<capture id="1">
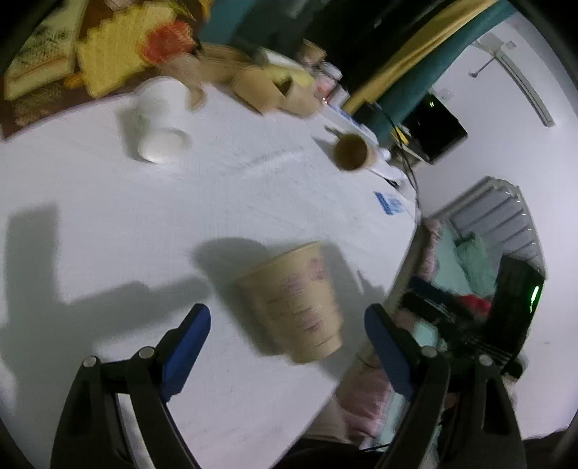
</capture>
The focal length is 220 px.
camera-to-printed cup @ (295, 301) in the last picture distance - 14.0 centimeters
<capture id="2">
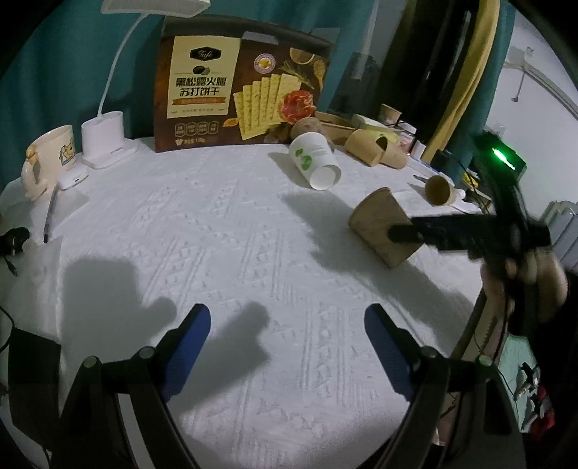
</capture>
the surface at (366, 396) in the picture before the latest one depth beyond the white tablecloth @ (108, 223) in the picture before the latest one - 37.7 centimeters
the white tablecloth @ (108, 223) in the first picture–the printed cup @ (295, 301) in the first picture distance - 17.7 centimeters
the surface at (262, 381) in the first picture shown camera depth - 16.7 centimeters
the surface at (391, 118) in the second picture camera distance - 58.4 centimeters
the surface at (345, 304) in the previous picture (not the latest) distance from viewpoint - 25.5 centimeters
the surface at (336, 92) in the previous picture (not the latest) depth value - 47.6 centimeters
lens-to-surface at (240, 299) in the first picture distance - 19.4 centimeters
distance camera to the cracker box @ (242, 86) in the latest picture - 31.4 centimeters
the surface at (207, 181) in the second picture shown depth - 29.6 centimeters
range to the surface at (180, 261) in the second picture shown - 19.8 centimeters
